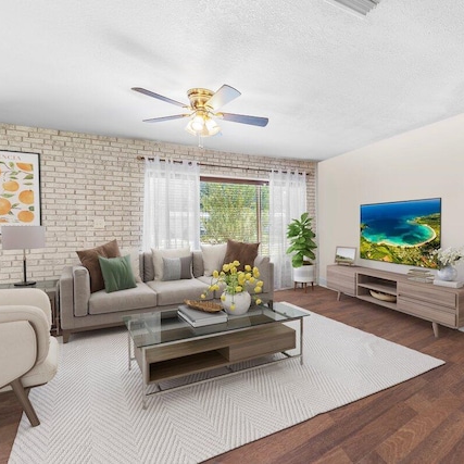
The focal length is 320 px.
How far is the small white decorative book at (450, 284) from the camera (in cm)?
340.0
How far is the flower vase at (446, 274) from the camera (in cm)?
344.3
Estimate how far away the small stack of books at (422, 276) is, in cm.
387.1
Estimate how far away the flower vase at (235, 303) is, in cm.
275.8
